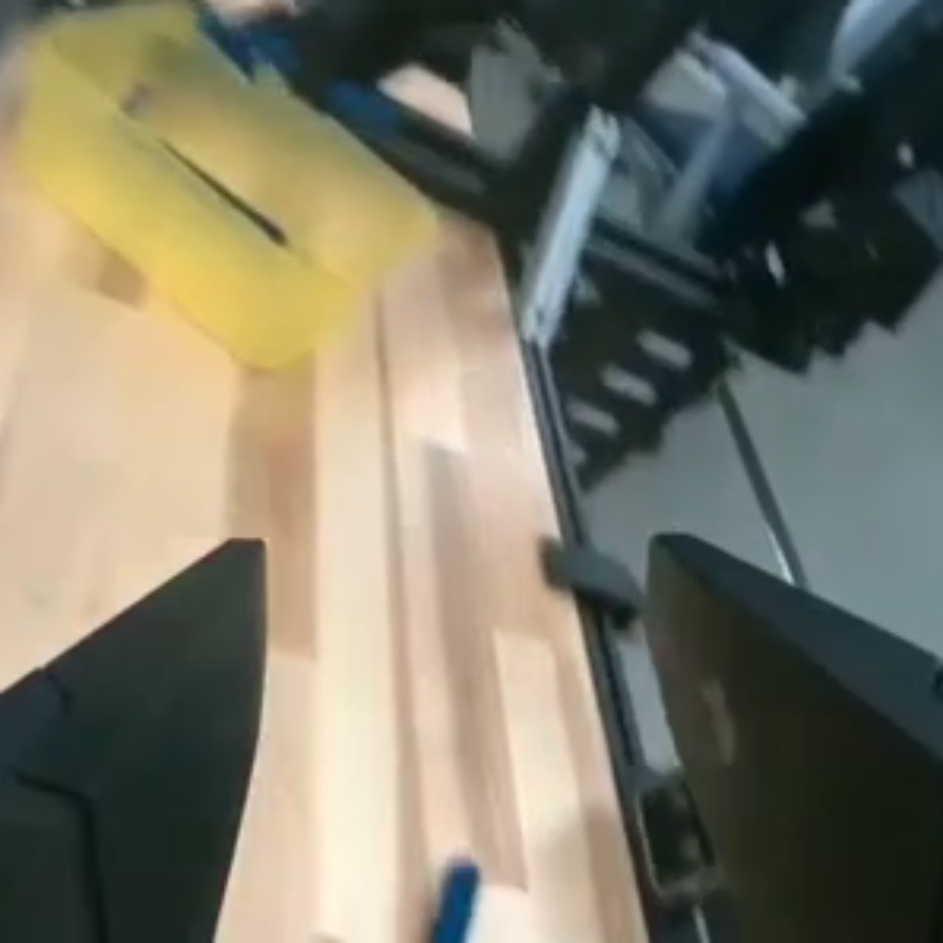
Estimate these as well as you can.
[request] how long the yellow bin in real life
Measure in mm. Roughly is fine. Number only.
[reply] 188
